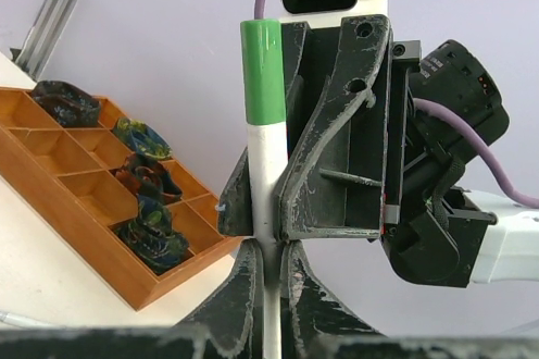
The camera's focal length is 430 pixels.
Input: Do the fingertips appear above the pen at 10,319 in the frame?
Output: Yes.
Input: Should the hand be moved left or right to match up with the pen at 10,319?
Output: That's left.
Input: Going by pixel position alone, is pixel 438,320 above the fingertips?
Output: No.
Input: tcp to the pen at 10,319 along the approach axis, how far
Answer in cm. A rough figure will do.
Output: Around 7 cm to go.
